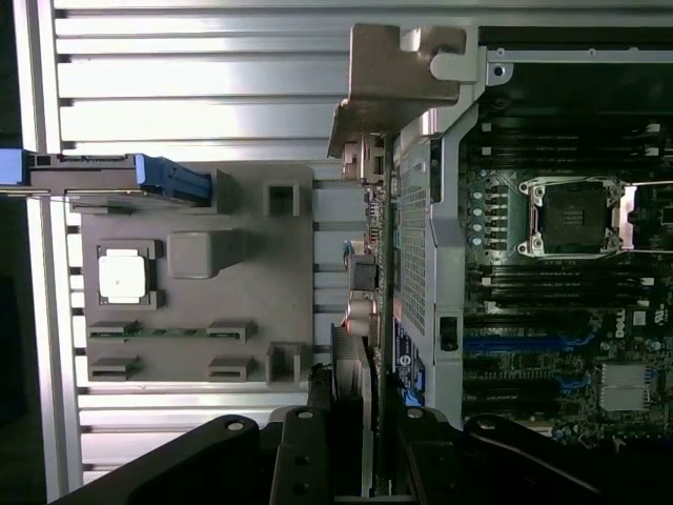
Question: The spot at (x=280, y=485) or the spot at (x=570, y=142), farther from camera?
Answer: The spot at (x=570, y=142)

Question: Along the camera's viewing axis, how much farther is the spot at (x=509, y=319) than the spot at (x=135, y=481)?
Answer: Approximately 30.2 centimeters

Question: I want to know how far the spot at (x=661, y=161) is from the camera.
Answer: Approximately 37.1 centimeters

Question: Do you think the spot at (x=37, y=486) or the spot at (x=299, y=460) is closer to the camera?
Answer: The spot at (x=299, y=460)

